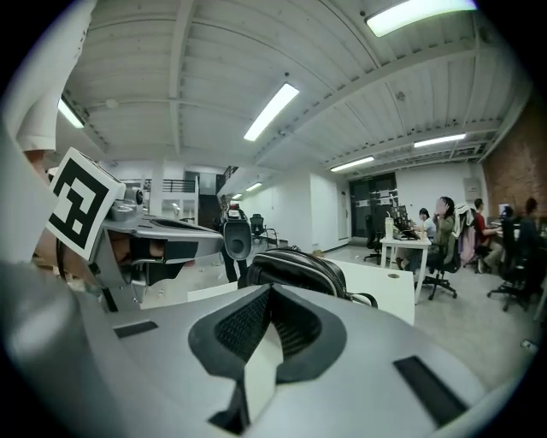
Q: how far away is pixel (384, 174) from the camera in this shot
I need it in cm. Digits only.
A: 325.8
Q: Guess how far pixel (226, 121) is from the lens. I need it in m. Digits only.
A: 1.868
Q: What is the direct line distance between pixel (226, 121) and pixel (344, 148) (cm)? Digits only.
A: 274.8
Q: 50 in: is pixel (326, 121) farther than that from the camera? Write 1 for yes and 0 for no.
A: 1
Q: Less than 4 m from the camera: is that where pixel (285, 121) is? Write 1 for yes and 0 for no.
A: 1
